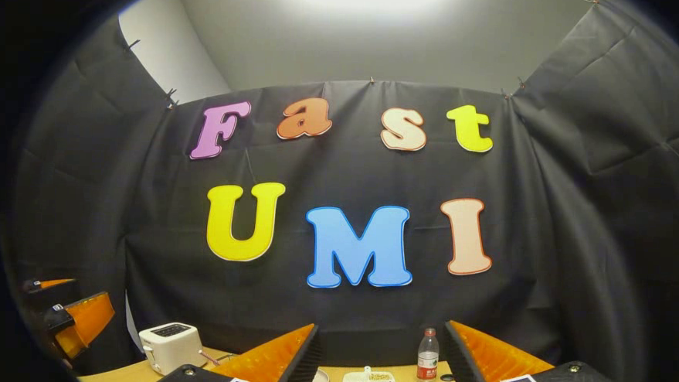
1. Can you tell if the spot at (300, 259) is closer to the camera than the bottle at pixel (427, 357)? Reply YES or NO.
NO.
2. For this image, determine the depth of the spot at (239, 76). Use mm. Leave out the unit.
2638
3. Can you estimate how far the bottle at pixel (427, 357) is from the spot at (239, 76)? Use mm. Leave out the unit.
3399
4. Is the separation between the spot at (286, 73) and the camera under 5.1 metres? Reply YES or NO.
YES.
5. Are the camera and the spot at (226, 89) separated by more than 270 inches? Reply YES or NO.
NO.
